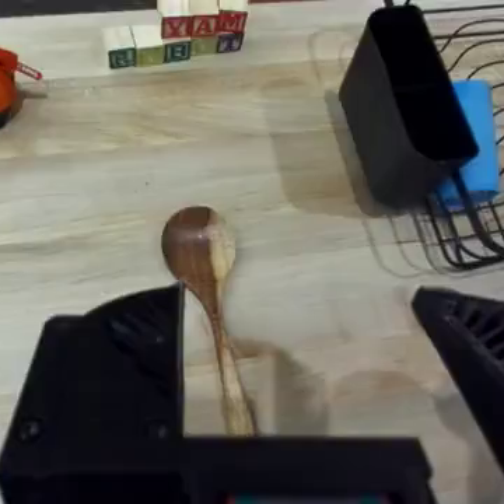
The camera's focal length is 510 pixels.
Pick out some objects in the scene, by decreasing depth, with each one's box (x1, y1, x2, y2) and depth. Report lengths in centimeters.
wooden letter block: [217, 34, 244, 53]; 55.8 cm
wooden letter block: [192, 36, 218, 57]; 55.3 cm
wooden letter block: [165, 39, 192, 63]; 54.6 cm
wooden letter block: [132, 25, 165, 67]; 53.1 cm
wooden letter block: [104, 27, 136, 69]; 52.8 cm
black plastic utensil holder: [340, 6, 477, 209]; 47.7 cm
wooden spoon: [161, 207, 255, 435]; 47.3 cm
blue sponge: [437, 80, 500, 211]; 45.6 cm

